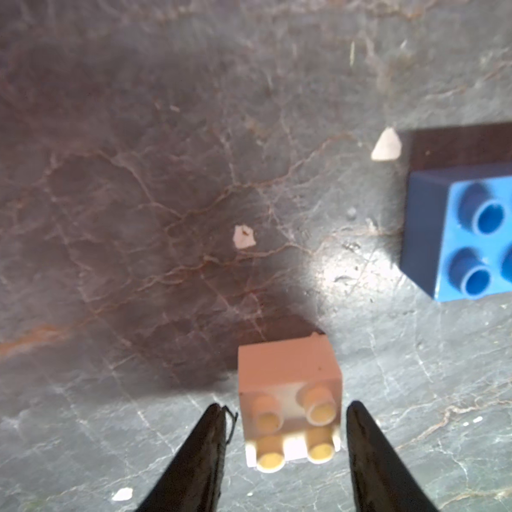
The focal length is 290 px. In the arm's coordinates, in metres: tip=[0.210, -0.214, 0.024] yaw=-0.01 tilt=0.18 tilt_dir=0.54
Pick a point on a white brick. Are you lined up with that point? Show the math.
White brick: pixel (288, 390)
Going straight down, the gripper lands at: (285, 417)
Gap right in the image ≈ 0.000 m
Gap up in the image ≈ 0.016 m
Image right, in the arm's axes = (cos(yaw), sin(yaw)) = (cos(-0.01), sin(-0.01)) = (1.000, -0.010)
Image up, in the arm's axes = (-sin(yaw), cos(yaw)) = (0.010, 1.000)
Move = gap right × image right + gap up × image up = 0.000 × (1.000, -0.010) + 0.016 × (0.010, 1.000) = (0.000, 0.016) m
Goal = tip + move = (0.210, -0.214) + (0.000, 0.016) = (0.210, -0.198) m
Distance to move = √(0.000² + 0.016²) = 0.016 m
Lined up (within 0.02 m)? 0.016 < 0.02, so yes
